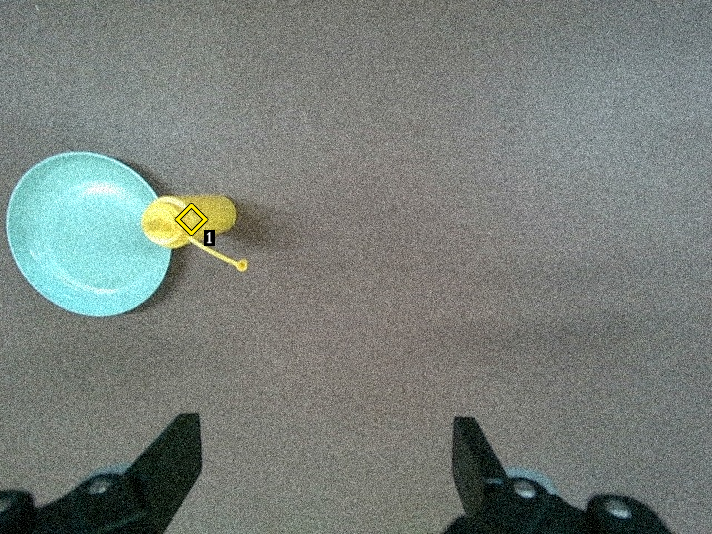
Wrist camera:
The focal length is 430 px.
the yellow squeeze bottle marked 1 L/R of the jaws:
Left
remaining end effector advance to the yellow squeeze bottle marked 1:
24.6 centimetres
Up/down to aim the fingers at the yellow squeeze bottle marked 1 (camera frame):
Up
